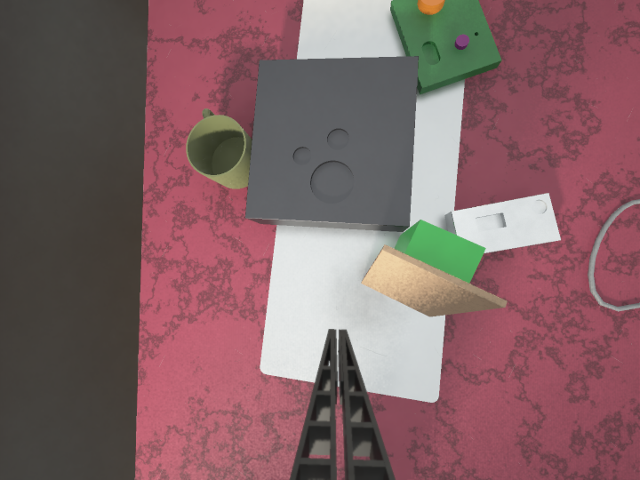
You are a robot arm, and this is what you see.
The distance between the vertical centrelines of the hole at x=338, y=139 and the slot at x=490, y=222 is 215mm.
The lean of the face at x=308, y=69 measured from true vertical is 90 deg.
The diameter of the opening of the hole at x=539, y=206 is 18mm.
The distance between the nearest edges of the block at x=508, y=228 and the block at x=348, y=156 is 54mm.
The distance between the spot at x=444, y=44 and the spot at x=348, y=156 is 218mm.
